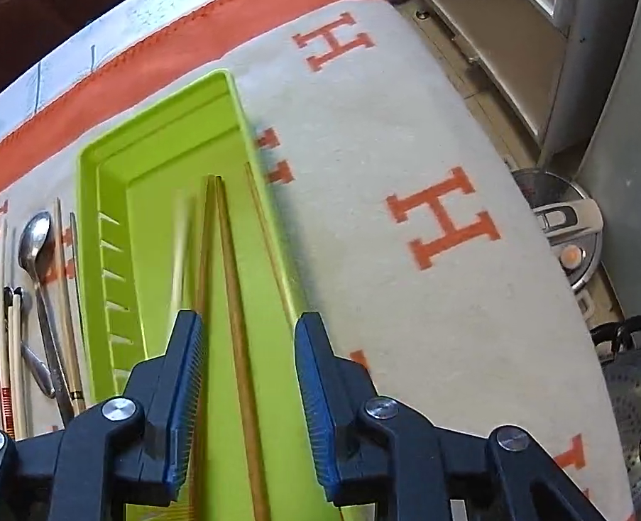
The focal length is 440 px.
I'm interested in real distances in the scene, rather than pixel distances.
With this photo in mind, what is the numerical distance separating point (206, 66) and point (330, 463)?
305 millimetres

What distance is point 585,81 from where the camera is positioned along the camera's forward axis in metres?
0.539

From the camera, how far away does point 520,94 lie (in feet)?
2.441

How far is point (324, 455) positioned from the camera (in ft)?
0.255

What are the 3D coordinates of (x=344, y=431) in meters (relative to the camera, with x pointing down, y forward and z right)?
(0.033, 0.079, 0.005)

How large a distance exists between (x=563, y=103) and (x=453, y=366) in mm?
606

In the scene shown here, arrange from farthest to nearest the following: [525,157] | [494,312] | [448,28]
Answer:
1. [448,28]
2. [525,157]
3. [494,312]

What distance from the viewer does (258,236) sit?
0.244 m

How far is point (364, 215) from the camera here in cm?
23.2

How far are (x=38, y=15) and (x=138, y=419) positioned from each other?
104.1 centimetres

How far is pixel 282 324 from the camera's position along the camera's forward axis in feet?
0.738

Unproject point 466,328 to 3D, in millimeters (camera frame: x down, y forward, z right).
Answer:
(33, 201, 71)

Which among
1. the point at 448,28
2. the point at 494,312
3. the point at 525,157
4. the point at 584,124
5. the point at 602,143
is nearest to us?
the point at 494,312

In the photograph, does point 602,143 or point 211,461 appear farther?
point 602,143

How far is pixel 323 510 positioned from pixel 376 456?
14.2 cm

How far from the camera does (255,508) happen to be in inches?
7.72

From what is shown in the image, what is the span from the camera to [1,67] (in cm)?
77.3

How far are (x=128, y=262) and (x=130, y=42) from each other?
24.2 cm

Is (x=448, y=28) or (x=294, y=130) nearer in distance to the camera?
(x=294, y=130)

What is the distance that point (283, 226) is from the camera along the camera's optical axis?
0.244 m

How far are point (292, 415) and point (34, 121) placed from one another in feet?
1.253

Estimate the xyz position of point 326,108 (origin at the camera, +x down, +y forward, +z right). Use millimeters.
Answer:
(-94, 259, 6)
